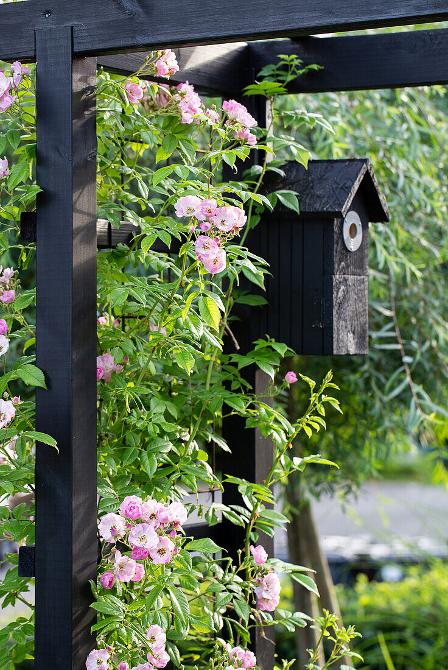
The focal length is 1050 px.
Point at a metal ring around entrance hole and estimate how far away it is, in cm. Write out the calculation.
Pixel: (352, 231)
Endpoints: (352, 211), (353, 250)
Size in pixels = sqrt((353 - 352)^2 + (250 - 211)^2) = 39 px
Physical size ≈ 6.2 cm
Distance = focal length * physical size / size in pixels = 1050 * 6.2 / 39 = 166.9 cm
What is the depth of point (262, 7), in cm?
127.5
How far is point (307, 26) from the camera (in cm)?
126.7
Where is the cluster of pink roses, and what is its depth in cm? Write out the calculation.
Pixel: (141, 536)
Endpoints: (101, 584), (174, 502)
Size in pixels = sqrt((174 - 101)^2 + (584 - 502)^2) = 110 px
Physical size ≈ 13.7 cm
Distance = focal length * physical size / size in pixels = 1050 * 13.7 / 110 = 130.8 cm
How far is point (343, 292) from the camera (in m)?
1.610
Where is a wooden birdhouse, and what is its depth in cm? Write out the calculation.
Pixel: (319, 256)
Endpoints: (308, 353), (330, 160)
Size in pixels = sqrt((330 - 308)^2 + (353 - 160)^2) = 194 px
Physical size ≈ 29.8 cm
Distance = focal length * physical size / size in pixels = 1050 * 29.8 / 194 = 161.3 cm
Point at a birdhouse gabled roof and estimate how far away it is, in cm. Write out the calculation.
Pixel: (333, 187)
Endpoints: (269, 178), (383, 195)
Size in pixels = sqrt((383 - 269)^2 + (195 - 178)^2) = 115 px
Physical size ≈ 17.7 cm
Distance = focal length * physical size / size in pixels = 1050 * 17.7 / 115 = 161.6 cm
